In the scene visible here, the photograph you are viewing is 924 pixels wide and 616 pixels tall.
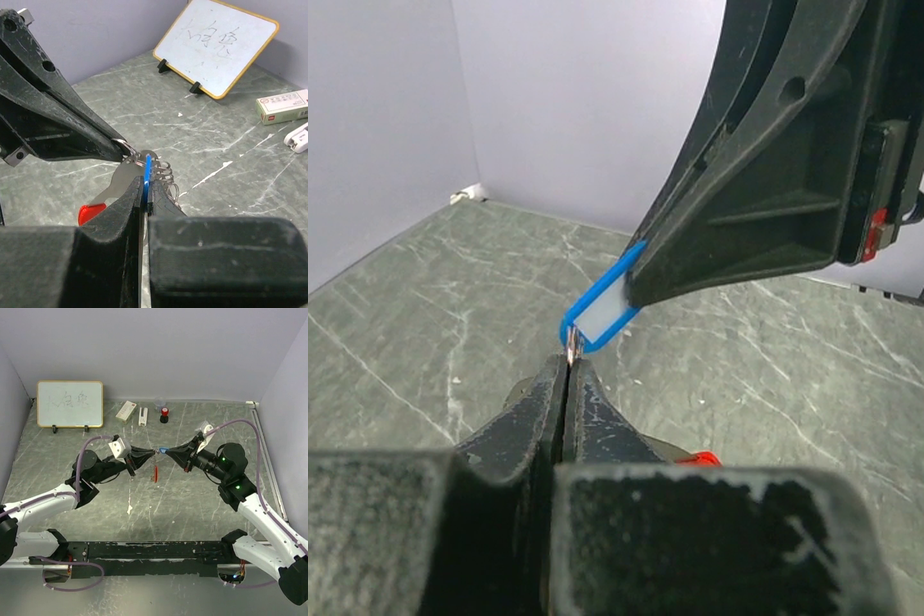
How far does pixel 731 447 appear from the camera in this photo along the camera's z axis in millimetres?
460

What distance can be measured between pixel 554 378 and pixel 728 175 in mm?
85

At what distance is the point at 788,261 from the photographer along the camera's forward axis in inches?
7.25

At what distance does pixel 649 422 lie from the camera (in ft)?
1.574

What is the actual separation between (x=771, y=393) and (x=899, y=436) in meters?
0.117

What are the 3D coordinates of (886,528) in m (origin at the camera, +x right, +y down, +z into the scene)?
(0.213, 0.175, 0.401)

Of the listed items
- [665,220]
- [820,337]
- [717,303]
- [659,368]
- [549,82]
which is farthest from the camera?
[549,82]

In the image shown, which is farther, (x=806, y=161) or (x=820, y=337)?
(x=820, y=337)

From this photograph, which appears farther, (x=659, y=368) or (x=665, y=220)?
(x=659, y=368)

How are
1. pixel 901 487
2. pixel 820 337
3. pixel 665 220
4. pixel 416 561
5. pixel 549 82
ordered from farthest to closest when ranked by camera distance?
pixel 549 82 > pixel 820 337 > pixel 901 487 > pixel 665 220 > pixel 416 561

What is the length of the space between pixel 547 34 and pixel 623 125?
0.158 metres

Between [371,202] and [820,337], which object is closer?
[820,337]

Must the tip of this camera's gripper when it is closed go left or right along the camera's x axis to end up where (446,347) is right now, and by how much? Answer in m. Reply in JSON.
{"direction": "left", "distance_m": 0.184}

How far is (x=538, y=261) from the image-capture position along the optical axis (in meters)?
0.688

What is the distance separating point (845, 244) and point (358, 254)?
0.688 meters

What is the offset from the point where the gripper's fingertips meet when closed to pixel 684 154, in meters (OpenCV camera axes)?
(0.029, -0.073, 0.026)

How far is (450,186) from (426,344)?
373mm

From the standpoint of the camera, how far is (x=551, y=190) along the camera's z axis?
2.717ft

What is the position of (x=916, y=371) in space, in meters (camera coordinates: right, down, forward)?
(0.315, 0.067, 0.538)

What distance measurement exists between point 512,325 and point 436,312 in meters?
0.099

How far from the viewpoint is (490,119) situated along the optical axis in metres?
0.797

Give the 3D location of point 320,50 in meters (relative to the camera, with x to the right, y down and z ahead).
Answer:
(-0.343, -0.298, 0.562)

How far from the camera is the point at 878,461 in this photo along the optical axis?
1.479ft

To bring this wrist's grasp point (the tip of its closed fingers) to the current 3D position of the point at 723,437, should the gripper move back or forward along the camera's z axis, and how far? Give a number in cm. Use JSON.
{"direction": "forward", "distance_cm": 31.9}

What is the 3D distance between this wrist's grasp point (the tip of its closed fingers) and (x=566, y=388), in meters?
0.032

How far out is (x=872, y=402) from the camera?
50.4 centimetres

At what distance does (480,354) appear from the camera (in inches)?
21.43
